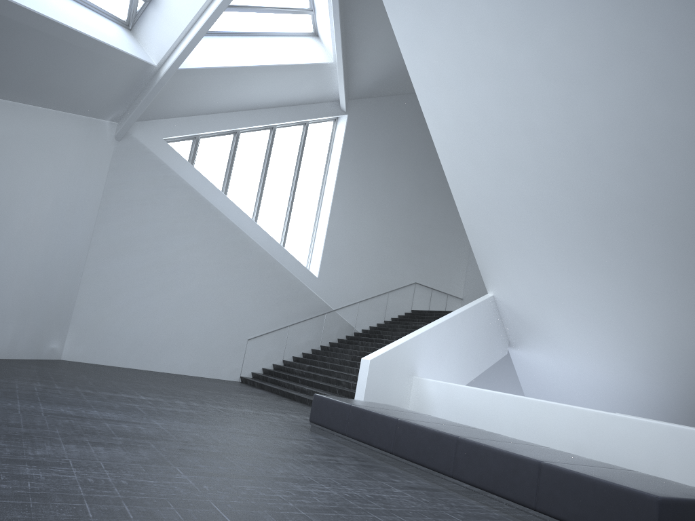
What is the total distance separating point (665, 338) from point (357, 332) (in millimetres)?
11070

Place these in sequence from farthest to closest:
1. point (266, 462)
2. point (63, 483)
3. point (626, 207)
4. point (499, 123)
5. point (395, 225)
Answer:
1. point (395, 225)
2. point (499, 123)
3. point (626, 207)
4. point (266, 462)
5. point (63, 483)

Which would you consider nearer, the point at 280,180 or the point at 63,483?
the point at 63,483

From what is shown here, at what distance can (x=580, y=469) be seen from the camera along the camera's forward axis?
5391mm

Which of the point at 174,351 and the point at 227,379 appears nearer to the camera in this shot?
the point at 174,351

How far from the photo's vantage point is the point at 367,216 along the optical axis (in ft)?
71.8

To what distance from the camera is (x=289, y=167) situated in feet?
65.8

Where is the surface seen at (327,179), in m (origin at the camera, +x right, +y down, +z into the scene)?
(-0.70, -2.84, 21.05)

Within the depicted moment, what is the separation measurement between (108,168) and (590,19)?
11.5 meters

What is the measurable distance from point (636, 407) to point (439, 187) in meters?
12.7

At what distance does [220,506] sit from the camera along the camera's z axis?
4240 mm

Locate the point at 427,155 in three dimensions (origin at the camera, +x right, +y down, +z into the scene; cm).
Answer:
(323, -424, 2436)

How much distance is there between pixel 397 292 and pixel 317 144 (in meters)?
6.45

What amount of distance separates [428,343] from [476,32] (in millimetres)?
6936

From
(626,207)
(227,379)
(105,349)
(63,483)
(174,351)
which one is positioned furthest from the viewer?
(227,379)

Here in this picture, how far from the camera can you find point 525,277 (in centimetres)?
1491

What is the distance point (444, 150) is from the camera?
46.6 feet

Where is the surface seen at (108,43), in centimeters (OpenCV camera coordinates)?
(-464, -422, 1168)

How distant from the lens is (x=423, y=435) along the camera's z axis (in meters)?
6.99

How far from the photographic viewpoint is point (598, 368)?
14837 mm

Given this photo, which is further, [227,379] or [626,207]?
[227,379]

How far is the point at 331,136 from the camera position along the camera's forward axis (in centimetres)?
2134

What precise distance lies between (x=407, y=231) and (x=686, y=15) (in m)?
16.3
